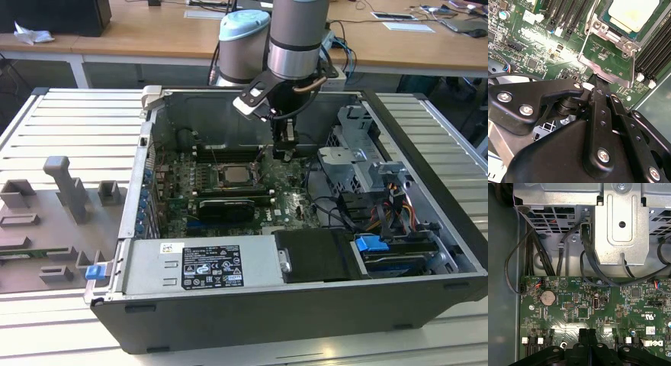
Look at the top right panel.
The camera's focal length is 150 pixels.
[request] Quick check: how far is the thin silver square-framed cpu cover at (615, 77) from the spot at (615, 54), in cm? Reply in plain English.
[reply] The distance of the thin silver square-framed cpu cover at (615, 77) from the spot at (615, 54) is about 3.9cm.
[request] what is distance of the spot at (660, 81) to the camera
Use cm. Reply in plain English.
[reply] From the viewpoint of this photo, the spot at (660, 81) is 20.2cm away.
[request] Depth to the thin silver square-framed cpu cover at (615, 77), please. Use cm. Reply in plain English.
[reply] In this image, the depth of the thin silver square-framed cpu cover at (615, 77) is roughly 17.1cm.
[request] Between the spot at (587, 98) and the spot at (642, 100), what's the distance, in cm? Reply in plain English.
[reply] As the crow flies, the spot at (587, 98) to the spot at (642, 100) is 13.2cm.
[request] For this photo, is the spot at (617, 72) or the spot at (597, 75) closer to the camera? Reply in plain English.
[reply] Measured from the camera, the closer of the spot at (617, 72) and the spot at (597, 75) is the spot at (597, 75).
